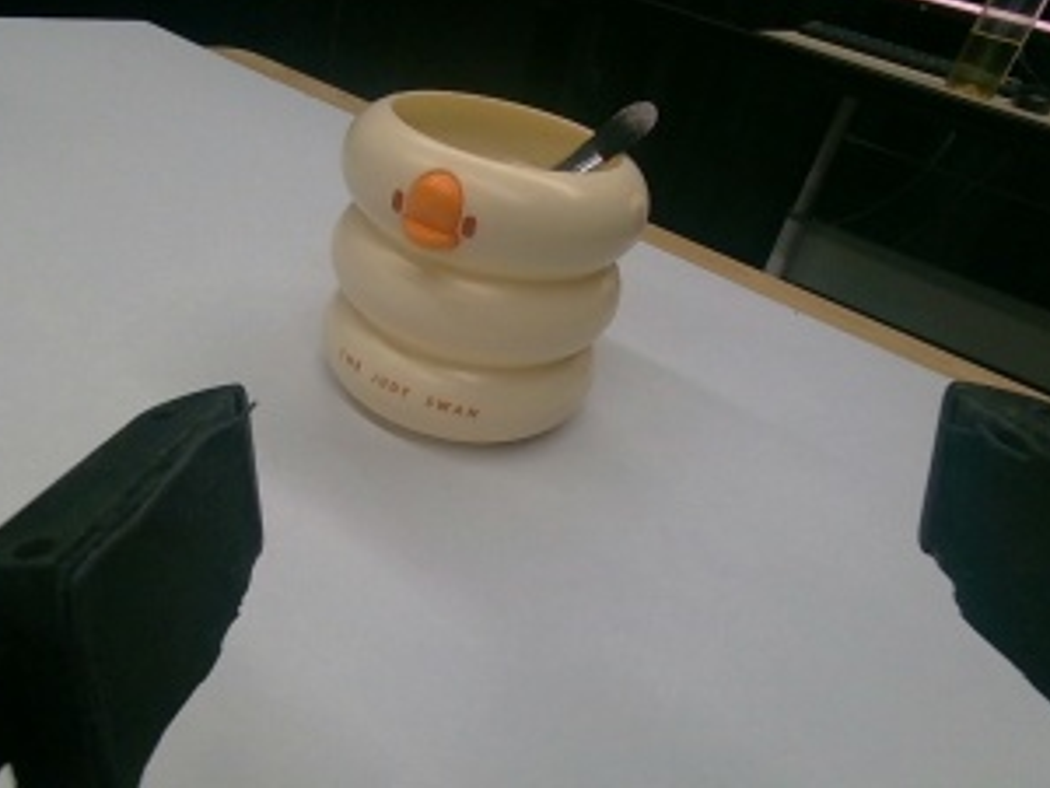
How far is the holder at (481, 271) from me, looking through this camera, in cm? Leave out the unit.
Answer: 22.8
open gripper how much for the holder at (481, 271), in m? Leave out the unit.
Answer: 0.095
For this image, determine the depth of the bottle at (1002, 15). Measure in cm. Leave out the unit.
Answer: 114.2
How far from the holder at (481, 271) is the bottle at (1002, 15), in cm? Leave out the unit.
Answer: 128.1
